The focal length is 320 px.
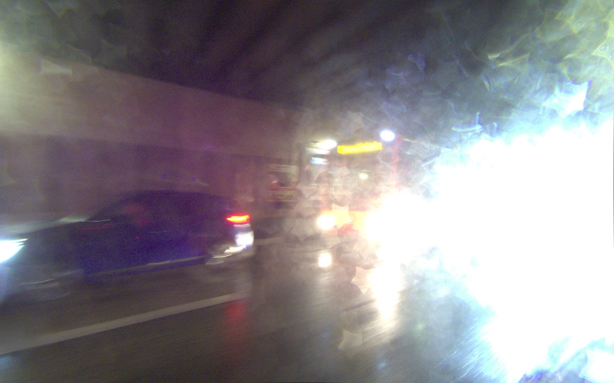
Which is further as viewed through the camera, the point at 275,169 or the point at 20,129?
the point at 275,169

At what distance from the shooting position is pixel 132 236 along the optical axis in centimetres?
479

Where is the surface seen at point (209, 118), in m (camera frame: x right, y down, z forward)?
(-3.31, -2.38, 11.24)

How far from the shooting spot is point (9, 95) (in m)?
8.01

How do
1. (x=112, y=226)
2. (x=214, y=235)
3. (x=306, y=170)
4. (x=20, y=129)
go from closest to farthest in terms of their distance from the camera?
1. (x=112, y=226)
2. (x=214, y=235)
3. (x=20, y=129)
4. (x=306, y=170)

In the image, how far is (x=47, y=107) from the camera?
848cm

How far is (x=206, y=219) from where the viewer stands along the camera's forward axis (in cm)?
553

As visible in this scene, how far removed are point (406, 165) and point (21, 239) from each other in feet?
23.5

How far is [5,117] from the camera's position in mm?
7973

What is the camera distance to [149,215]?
16.8ft

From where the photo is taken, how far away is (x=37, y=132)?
837 centimetres

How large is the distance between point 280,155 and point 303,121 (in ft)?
6.17

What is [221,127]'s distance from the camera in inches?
453

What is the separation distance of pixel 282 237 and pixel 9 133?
7.42 meters

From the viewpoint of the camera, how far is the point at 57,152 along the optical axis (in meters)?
8.62

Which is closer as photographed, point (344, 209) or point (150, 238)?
point (150, 238)

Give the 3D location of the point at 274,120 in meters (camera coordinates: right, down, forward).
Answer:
(-1.17, -2.64, 12.86)

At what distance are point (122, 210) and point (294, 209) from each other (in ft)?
29.9

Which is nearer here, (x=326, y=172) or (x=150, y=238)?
(x=150, y=238)

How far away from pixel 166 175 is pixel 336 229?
5.79 metres

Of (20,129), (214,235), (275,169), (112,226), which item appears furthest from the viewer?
(275,169)

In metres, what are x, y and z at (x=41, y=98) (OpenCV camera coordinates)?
(-6.89, -2.29, 8.38)

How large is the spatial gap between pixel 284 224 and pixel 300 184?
2591mm
